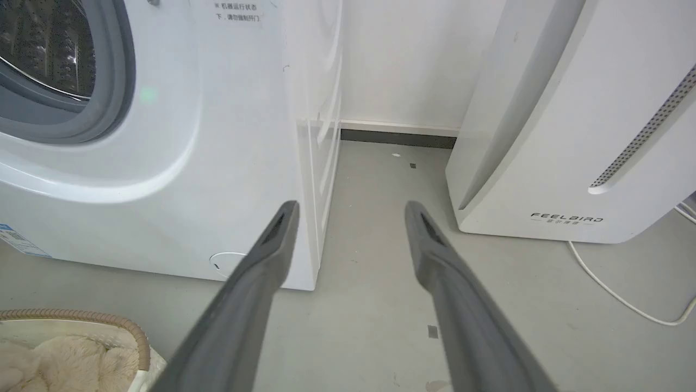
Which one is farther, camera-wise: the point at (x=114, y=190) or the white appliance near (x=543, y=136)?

white appliance near (x=543, y=136)

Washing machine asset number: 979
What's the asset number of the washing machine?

979

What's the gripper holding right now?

Nothing, the jaws are open and empty.

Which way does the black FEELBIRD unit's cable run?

The FEELBIRD unit is white, not black, and its cable runs off to the right along the floor.

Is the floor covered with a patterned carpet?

No, it's a plain, smooth grey floor.

